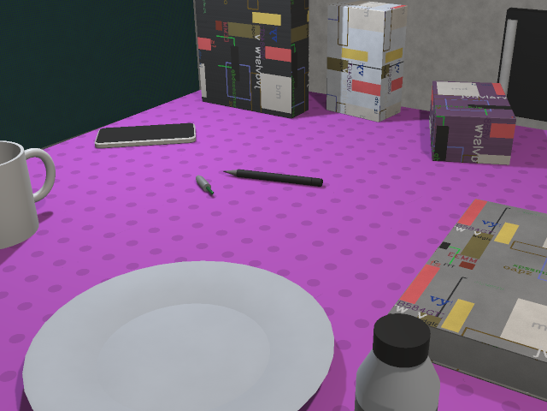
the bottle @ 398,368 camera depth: 33.7 centimeters
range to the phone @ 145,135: 92.7 centimeters
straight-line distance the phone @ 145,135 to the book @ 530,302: 60.2 centimeters
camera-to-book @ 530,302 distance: 49.6 centimeters
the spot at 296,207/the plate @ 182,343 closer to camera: The plate @ 182,343
